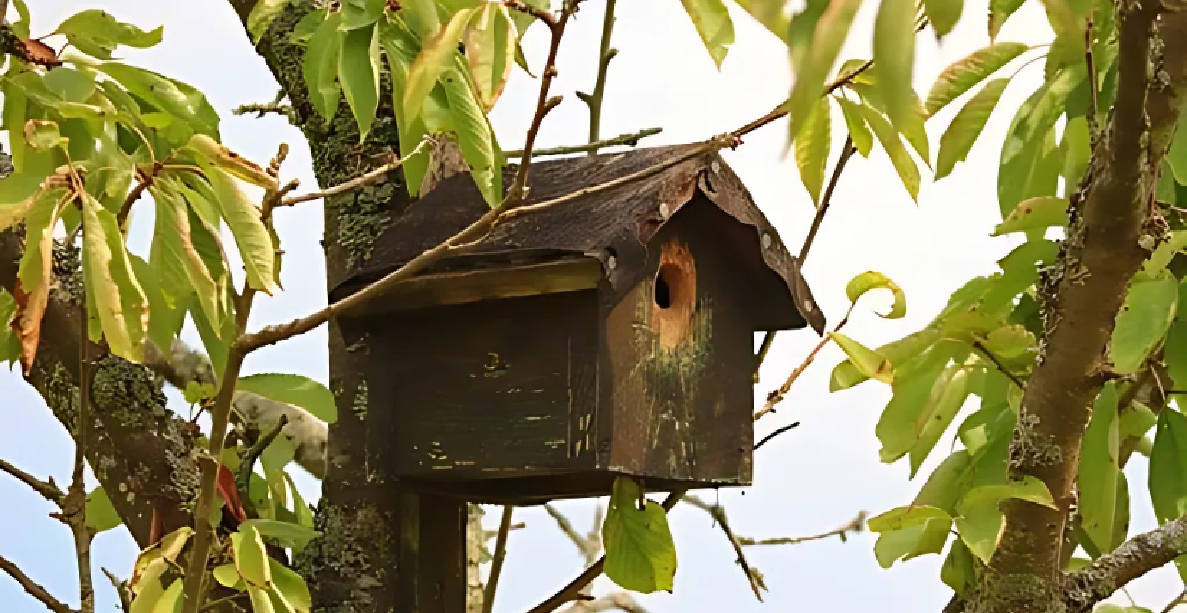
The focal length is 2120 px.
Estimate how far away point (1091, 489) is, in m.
1.18
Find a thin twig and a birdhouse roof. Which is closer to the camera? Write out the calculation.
Thin twig: pixel (592, 146), depth: about 132.2 cm
Birdhouse roof: pixel (586, 222), depth: about 119.0 cm
Compare the depths: 119.0 < 132.2
Closer to the camera: birdhouse roof
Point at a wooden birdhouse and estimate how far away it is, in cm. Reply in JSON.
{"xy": [579, 335], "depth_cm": 118.0}
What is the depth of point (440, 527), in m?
1.28
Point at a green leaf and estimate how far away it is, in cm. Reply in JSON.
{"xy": [112, 282], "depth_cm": 93.7}
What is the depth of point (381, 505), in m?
1.26
